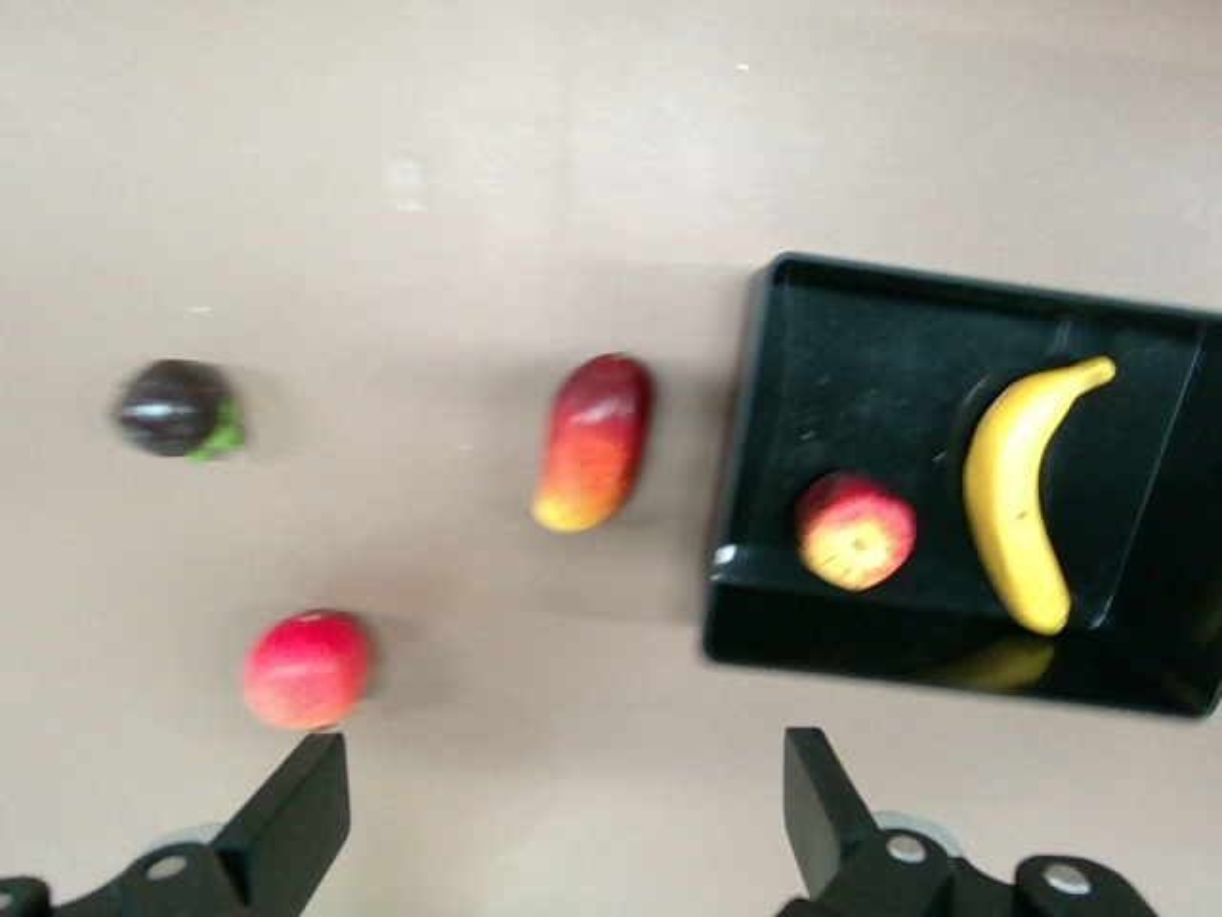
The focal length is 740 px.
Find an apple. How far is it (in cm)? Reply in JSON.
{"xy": [854, 530], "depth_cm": 45.6}
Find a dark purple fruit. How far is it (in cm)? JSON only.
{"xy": [172, 409], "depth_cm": 45.3}
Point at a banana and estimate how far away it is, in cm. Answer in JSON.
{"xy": [1018, 497], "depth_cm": 47.7}
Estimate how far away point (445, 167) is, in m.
0.457
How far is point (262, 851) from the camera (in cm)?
11.5
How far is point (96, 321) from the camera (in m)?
0.488
